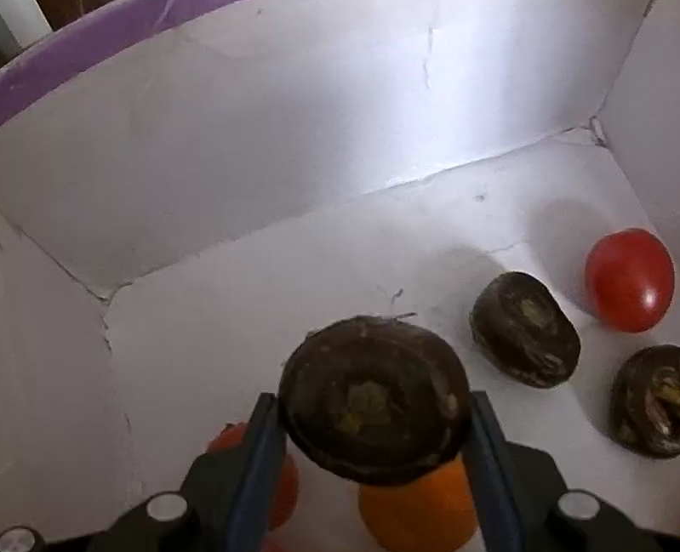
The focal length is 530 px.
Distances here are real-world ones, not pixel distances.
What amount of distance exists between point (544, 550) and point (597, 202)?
18.0cm

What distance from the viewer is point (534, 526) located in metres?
0.07

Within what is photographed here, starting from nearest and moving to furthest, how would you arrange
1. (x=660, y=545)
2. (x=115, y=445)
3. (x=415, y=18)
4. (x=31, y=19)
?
(x=660, y=545)
(x=415, y=18)
(x=115, y=445)
(x=31, y=19)

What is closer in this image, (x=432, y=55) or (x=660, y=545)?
(x=660, y=545)

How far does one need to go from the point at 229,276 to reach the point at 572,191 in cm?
15.0

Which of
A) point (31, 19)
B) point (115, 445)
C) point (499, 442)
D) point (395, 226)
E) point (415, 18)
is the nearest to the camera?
point (499, 442)

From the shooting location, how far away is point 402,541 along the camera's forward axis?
14.5cm

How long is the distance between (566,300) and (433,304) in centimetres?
5.4

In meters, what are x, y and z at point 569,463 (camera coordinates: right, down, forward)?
(0.084, 0.070, 0.172)

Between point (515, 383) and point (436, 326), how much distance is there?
37 mm

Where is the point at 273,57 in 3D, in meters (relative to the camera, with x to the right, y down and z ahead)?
(-0.020, -0.064, 0.145)

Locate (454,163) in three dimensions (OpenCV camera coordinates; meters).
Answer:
(0.048, -0.048, 0.218)

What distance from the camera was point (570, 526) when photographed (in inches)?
2.72

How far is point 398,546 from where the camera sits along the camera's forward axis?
146 millimetres

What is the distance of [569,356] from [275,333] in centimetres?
10.8

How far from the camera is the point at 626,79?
0.19 m

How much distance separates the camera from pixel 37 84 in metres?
0.11

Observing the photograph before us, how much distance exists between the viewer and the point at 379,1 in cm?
14.1

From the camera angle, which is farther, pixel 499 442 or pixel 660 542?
pixel 499 442

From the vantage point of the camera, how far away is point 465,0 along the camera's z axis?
148mm

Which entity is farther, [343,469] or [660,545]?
[343,469]

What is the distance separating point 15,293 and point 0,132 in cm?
4.9

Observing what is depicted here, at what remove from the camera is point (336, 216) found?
8.37 inches
